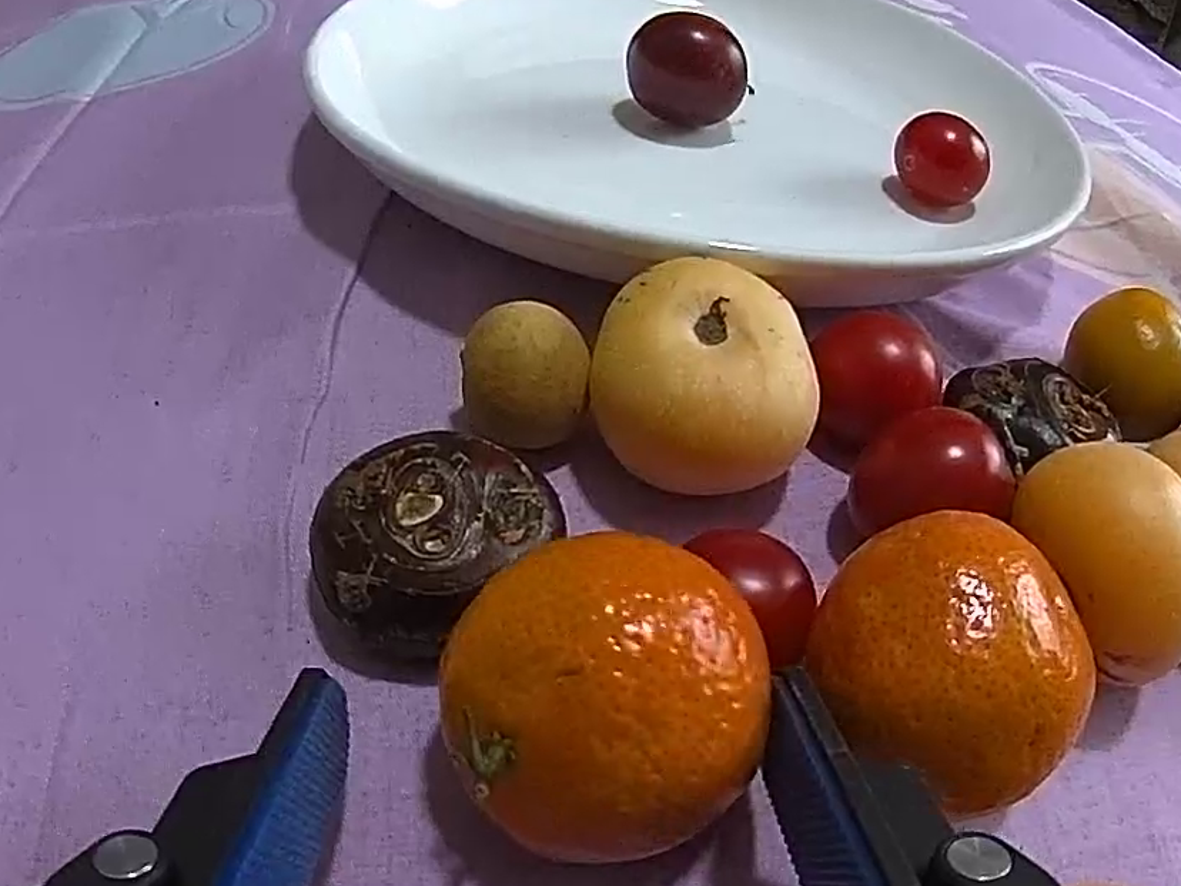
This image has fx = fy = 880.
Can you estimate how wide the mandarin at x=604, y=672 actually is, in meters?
Roughly 0.042 m.
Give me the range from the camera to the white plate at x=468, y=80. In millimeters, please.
Around 288 mm.
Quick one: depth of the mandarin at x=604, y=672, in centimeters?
I'd estimate 10.0 cm.
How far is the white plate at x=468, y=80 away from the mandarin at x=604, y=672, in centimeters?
Straight line: 24.9 cm.
